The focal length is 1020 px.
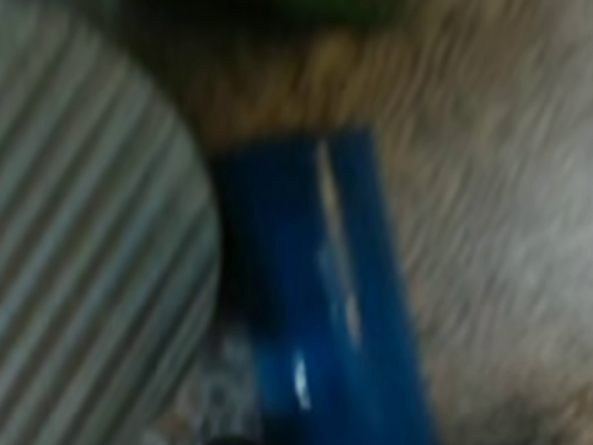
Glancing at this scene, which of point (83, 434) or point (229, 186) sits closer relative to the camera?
point (83, 434)

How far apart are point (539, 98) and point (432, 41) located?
0.014 m

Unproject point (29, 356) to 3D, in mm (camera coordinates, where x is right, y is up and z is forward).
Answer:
(-21, -10, 83)

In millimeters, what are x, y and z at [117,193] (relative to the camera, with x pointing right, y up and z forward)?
(-14, 2, 84)

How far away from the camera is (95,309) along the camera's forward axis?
8.4 centimetres

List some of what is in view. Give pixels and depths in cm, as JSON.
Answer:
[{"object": "round ribbed grey disc", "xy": [4, 273], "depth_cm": 8.2}]

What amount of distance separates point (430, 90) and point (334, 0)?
2.7cm

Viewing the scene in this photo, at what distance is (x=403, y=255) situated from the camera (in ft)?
0.384

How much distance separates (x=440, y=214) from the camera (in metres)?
0.117

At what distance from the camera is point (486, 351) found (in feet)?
0.387

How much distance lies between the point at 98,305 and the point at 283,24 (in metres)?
0.044

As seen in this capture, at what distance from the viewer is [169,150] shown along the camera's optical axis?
0.084 metres

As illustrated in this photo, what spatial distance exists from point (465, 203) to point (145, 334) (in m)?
0.046

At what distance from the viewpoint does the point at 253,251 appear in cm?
10.5

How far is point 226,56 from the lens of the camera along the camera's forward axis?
114mm

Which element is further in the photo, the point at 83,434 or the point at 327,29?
the point at 327,29

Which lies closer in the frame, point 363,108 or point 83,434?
point 83,434

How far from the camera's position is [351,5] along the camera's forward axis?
0.308 feet
